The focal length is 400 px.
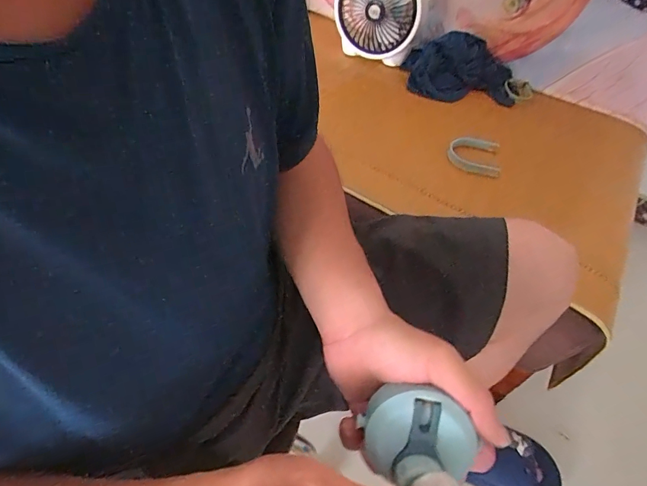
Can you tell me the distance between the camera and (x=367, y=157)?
1048 millimetres

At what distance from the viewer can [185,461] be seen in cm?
34.0

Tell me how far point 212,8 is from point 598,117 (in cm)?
99.8

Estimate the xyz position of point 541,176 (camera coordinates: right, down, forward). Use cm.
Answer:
(65.9, -19.9, 119.7)

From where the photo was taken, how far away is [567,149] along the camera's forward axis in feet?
3.52

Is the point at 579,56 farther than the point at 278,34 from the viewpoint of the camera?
Yes

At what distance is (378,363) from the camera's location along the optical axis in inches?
11.59

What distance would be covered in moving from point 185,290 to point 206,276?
0.02m

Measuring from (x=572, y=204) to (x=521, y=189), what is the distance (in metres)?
0.26

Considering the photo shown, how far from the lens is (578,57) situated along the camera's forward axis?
1.02 m

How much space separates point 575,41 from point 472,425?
3.829 feet

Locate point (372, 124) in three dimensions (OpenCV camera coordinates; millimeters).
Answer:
(129, -309, 1031)

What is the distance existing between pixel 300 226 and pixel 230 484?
0.21 metres

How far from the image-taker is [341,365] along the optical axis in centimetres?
32.0

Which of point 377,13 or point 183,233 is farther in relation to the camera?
point 377,13

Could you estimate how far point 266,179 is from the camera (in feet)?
1.20

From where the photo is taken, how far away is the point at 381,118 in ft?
3.36

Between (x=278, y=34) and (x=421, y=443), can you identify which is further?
(x=278, y=34)

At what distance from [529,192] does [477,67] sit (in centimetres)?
49.5

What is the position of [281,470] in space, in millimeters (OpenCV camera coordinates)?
(-25, 136, 237)

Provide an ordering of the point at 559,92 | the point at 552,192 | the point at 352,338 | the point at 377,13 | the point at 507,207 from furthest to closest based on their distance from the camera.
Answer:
the point at 507,207 > the point at 552,192 > the point at 559,92 > the point at 377,13 > the point at 352,338

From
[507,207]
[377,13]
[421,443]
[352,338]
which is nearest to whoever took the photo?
[421,443]

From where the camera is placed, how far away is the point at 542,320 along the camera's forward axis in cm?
44.8
